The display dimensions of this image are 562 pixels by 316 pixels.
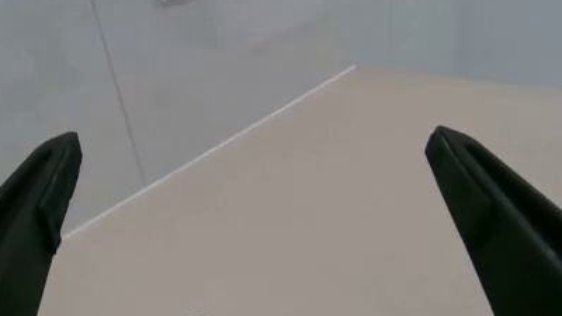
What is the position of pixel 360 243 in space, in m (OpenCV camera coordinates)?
(0.088, 0.097, 0.532)

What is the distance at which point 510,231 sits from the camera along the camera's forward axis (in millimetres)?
97

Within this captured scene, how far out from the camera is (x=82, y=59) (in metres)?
0.54

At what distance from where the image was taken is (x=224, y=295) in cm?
47.7

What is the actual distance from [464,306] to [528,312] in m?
0.39

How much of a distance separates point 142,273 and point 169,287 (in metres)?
0.04

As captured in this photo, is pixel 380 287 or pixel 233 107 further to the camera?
pixel 233 107

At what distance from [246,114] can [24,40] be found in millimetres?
386

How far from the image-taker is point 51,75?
1.702 feet

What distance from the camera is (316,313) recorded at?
1.478 ft

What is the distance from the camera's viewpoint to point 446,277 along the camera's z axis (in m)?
0.48

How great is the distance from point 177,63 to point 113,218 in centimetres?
23.5

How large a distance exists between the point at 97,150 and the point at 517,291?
569 mm

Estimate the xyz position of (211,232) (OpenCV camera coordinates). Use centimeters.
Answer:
(-8.7, 9.2, 56.5)

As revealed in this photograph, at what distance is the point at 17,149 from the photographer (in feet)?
1.66

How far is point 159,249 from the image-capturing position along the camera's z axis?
545mm

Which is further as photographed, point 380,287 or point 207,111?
point 207,111

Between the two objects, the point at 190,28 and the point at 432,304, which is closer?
the point at 432,304

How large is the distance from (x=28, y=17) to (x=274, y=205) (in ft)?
1.20

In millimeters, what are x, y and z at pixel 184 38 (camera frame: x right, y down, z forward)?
(-137, -169, 650)

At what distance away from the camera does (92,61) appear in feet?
1.81
